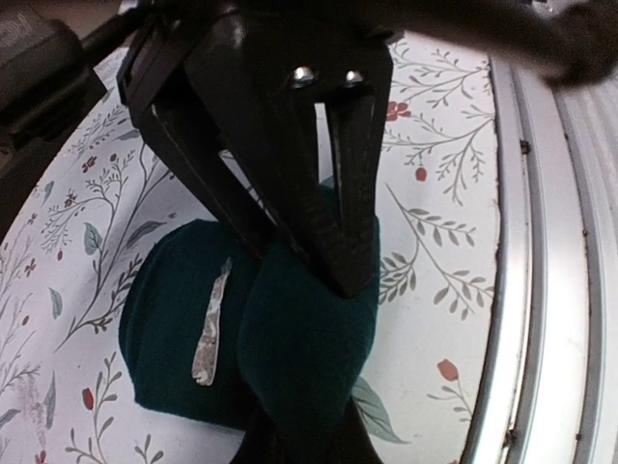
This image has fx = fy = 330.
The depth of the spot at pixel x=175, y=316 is 0.117 m.
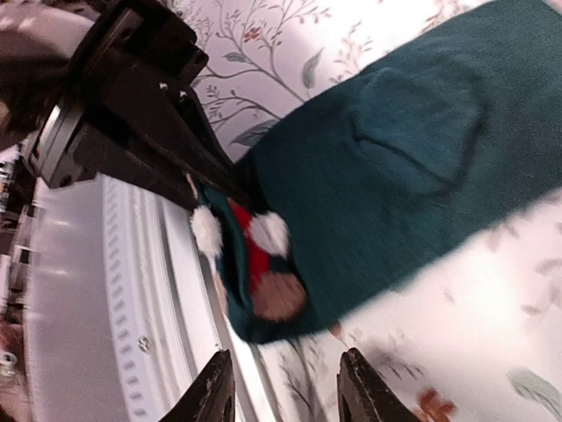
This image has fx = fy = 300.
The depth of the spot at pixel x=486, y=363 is 0.071 m.
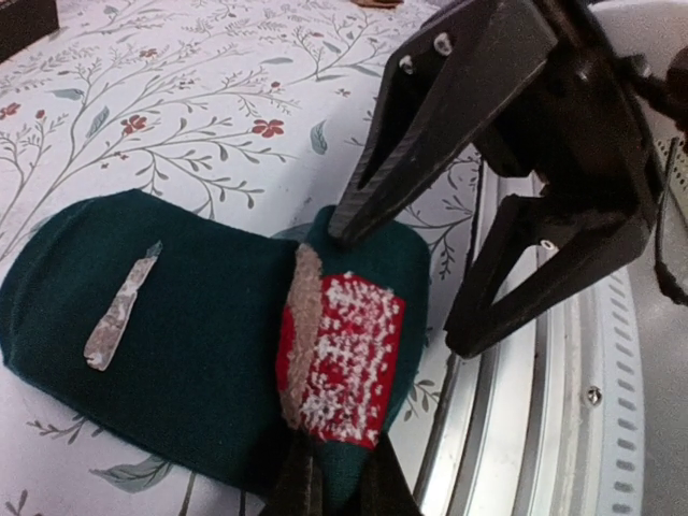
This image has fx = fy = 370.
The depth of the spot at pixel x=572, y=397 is 0.136 m.
